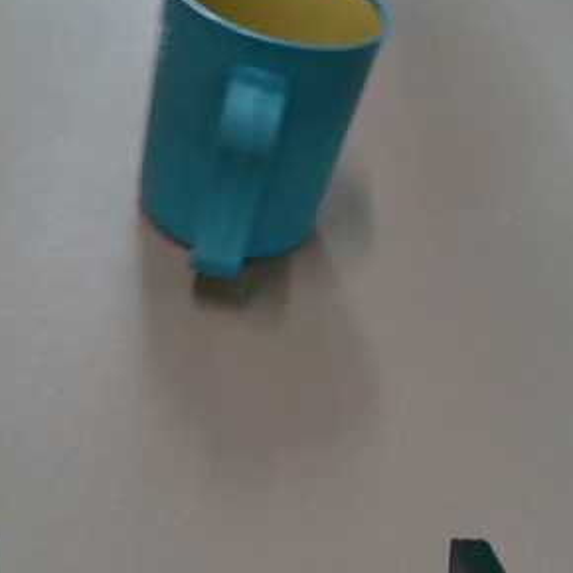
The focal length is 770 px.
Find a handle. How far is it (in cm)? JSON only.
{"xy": [253, 109], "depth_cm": 23.3}
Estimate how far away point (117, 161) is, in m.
0.329
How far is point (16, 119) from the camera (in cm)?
33.3
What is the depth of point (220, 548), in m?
0.210
